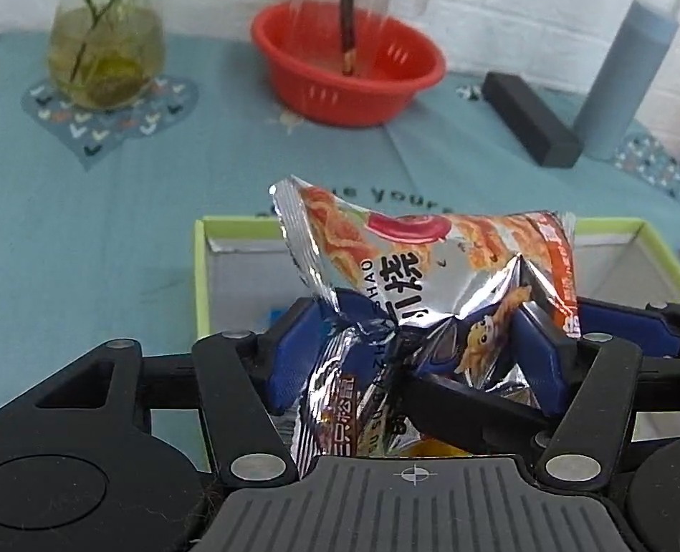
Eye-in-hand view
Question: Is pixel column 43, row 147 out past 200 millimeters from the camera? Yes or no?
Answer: yes

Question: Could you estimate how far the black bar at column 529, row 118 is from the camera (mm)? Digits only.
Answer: 515

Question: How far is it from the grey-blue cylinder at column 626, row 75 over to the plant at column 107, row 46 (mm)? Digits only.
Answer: 510

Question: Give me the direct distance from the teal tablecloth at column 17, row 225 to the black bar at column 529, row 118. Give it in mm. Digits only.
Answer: 485

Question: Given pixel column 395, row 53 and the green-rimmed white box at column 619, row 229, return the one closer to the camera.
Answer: green-rimmed white box at column 619, row 229

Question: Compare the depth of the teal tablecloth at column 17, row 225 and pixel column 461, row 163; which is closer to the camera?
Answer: teal tablecloth at column 17, row 225

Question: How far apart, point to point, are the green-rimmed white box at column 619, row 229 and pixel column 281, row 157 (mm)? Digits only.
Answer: 267

